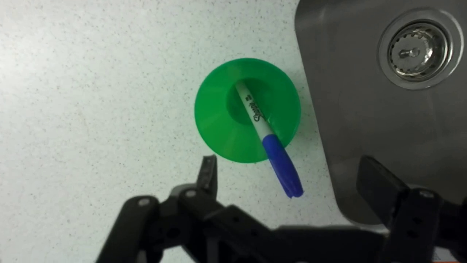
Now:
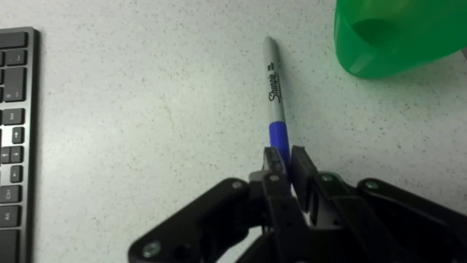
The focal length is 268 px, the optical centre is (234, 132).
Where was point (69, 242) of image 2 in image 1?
[13, 209]
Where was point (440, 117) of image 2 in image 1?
hidden
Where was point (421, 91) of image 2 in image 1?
hidden
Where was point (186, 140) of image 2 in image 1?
[99, 142]
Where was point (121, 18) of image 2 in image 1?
[28, 23]
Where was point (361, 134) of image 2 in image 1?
hidden
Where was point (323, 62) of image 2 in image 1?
hidden
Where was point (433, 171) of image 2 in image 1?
[275, 181]
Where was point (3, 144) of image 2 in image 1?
out of view
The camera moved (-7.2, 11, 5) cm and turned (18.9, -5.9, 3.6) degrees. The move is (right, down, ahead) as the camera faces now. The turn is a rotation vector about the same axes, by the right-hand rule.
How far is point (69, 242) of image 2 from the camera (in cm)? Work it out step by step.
In image 1: (13, 209)
Lens distortion: small
Without the rotation = (13, 209) rotated by (-18.9, 5.9, -3.6) degrees = (32, 323)
Shift in y = 323 - 242 = 81 px
Pixels from centre = 323 - 132 = 191 px
Depth = (focal length * move down - pixels from centre * move ahead) / shift = (268 * 11 - 191 * 5) / 81 = (2948 - 955) / 81 = 1993 / 81 = 24.6 cm
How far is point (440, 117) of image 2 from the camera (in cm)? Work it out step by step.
In image 1: hidden, so can't triangulate
Depth by eye ~ 20.5 cm
